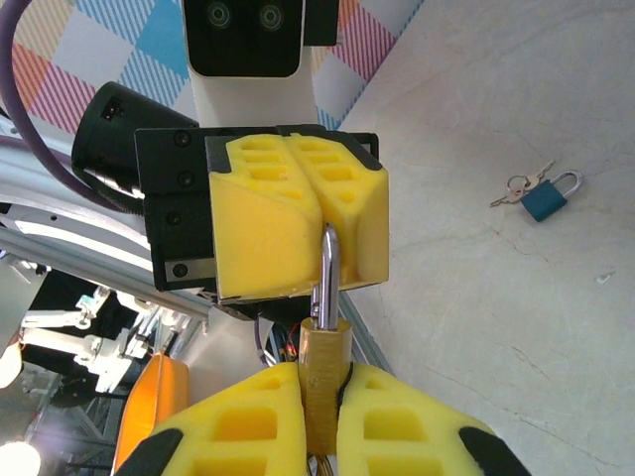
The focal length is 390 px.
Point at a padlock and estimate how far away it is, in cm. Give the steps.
Pixel: (543, 200)
Opposite edges: (546, 181), (563, 205)
Size in pixels = sqrt((563 - 546)^2 + (205 - 181)^2) = 29 px
Physical size: about 2.2 cm
Depth = focal length * physical size / size in pixels = 390 * 2.2 / 29 = 29.6 cm
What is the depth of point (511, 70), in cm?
39.0
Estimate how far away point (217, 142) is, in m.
0.123
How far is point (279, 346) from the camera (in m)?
0.525
